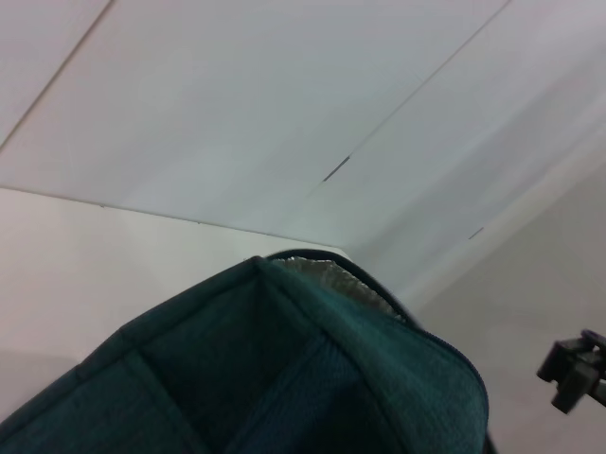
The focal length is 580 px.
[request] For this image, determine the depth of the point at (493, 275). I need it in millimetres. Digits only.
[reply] 1534
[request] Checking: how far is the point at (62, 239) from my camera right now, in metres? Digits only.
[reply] 0.431
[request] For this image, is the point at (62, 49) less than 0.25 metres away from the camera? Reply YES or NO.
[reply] NO.
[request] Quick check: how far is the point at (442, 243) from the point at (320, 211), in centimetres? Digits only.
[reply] 52.7
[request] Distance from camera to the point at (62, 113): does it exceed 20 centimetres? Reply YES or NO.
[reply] YES.
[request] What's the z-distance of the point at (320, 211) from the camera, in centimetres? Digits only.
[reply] 74.9
